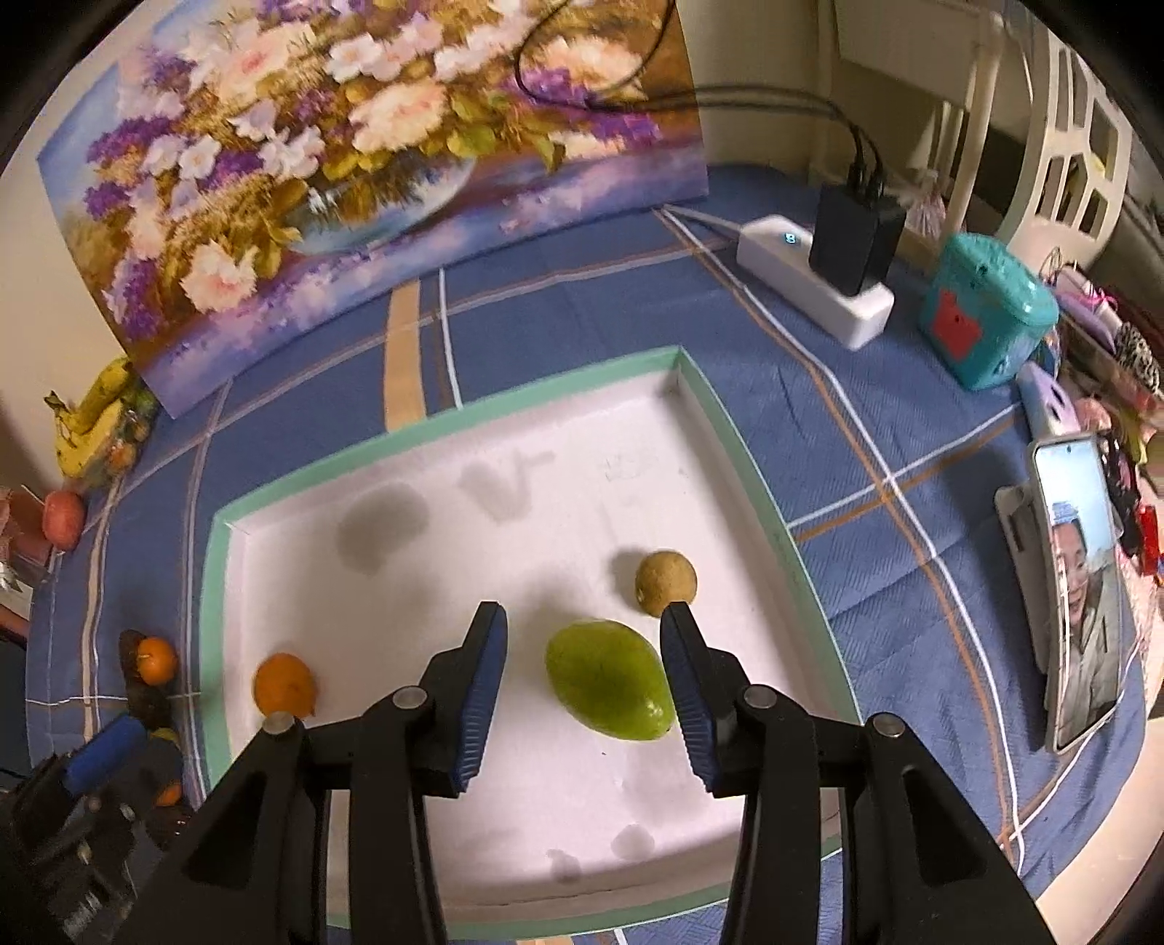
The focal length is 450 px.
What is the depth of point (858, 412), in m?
0.207
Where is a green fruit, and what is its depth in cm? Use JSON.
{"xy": [604, 671], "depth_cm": 13.8}
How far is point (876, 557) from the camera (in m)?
0.175
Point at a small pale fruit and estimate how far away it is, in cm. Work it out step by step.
Position in the image: (664, 578)
Endpoints: (635, 593), (693, 568)
Size in the image = sqrt((693 - 635)**2 + (593 - 568)**2) = 63 px
Actual size ~ 2.4 cm
Depth = focal length * actual size / size in the image = 450 * 2.4 / 63 = 17.1 cm
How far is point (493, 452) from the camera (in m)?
0.229
